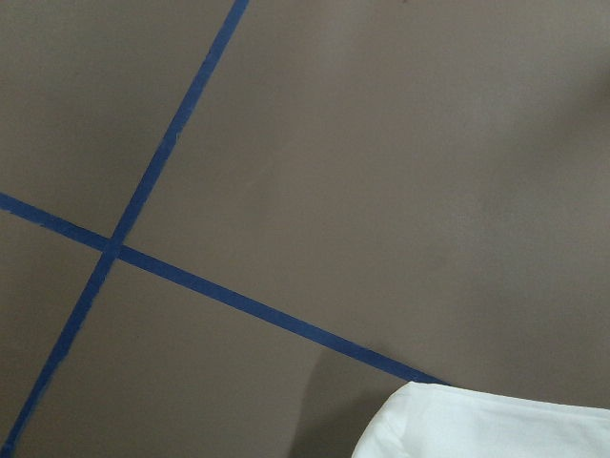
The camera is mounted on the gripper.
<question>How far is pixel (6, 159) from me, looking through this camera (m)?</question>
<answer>About 0.297m from the camera.</answer>
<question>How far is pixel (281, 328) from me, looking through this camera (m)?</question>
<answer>About 0.309m from the camera.</answer>
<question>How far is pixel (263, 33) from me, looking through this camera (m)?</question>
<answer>About 0.345m from the camera.</answer>
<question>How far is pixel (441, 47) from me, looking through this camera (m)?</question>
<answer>About 0.370m from the camera.</answer>
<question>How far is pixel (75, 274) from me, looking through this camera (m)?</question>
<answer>About 0.293m from the camera.</answer>
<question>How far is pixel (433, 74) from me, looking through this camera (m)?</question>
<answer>About 0.364m from the camera.</answer>
